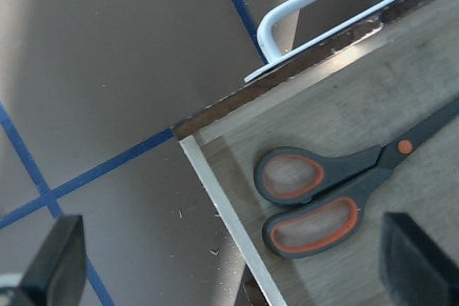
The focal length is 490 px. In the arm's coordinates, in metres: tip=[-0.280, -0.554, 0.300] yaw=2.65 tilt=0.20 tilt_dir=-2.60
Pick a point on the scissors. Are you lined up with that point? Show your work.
Scissors: at (292, 175)
Where the gripper would land: (196, 153)
Gap right in the picture ≈ 0.074 m
Gap up in the picture ≈ -0.023 m
Picture right, in the arm's axes = (cos(yaw), sin(yaw)) = (cos(2.65), sin(2.65)) = (-0.882, 0.472)
Picture up, in the arm's axes = (-sin(yaw), cos(yaw)) = (-0.472, -0.882)
Move = gap right * picture right + gap up * picture up = 0.074 * (-0.882, 0.472) + (-0.023) * (-0.472, -0.882) = (-0.054, 0.055) m
Target = tip + move = (-0.280, -0.554) + (-0.054, 0.055) = (-0.334, -0.499) m
Length of the move = sqrt((-0.054)^2 + 0.055^2) = 0.077 m
Lined up (within 0.02 m)? 0.077 >= 0.02, so no
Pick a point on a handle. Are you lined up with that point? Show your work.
Handle: at (306, 231)
Where the gripper would land: (196, 153)
Gap right in the picture ≈ 0.082 m
Gap up in the picture ≈ -0.064 m
Picture right, in the arm's axes = (cos(yaw), sin(yaw)) = (cos(2.65), sin(2.65)) = (-0.882, 0.472)
Picture up, in the arm's axes = (-sin(yaw), cos(yaw)) = (-0.472, -0.882)
Move = gap right * picture right + gap up * picture up = 0.082 * (-0.882, 0.472) + (-0.064) * (-0.472, -0.882) = (-0.042, 0.095) m
Target = tip + move = (-0.280, -0.554) + (-0.042, 0.095) = (-0.322, -0.459) m
Length of the move = sqrt((-0.042)^2 + 0.095^2) = 0.104 m
Lined up (within 0.02 m)? 0.104 >= 0.02, so no
